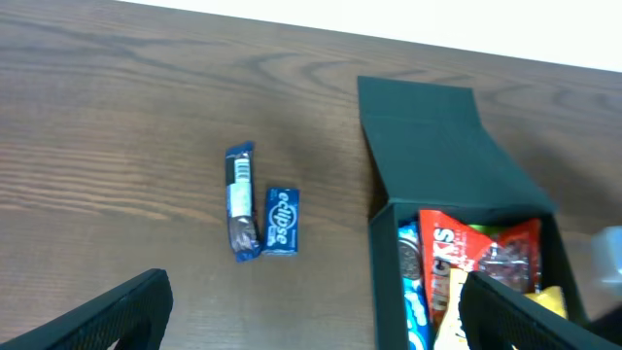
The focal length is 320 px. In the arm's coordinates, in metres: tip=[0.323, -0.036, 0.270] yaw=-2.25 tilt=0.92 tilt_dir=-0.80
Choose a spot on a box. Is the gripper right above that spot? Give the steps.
Box: at (443, 168)
Spot straight below the gripper: (270, 317)
Error right in the picture ≈ 0.199 m
Error up in the picture ≈ 0.170 m
Picture right, in the arm's axes = (cos(yaw), sin(yaw)) = (cos(-2.25), sin(-2.25)) = (-0.628, -0.778)
Picture up, in the arm's axes = (-sin(yaw), cos(yaw)) = (0.778, -0.628)
Move = error right × picture right + error up × picture up = 0.199 × (-0.628, -0.778) + 0.170 × (0.778, -0.628) = (0.007, -0.262) m
Goal = tip + move = (0.323, -0.036) + (0.007, -0.262) = (0.330, -0.298) m
Length of the move = √(0.007² + (-0.262)²) = 0.262 m
Lined up (within 0.02 m)? 0.262 ≥ 0.02, so no
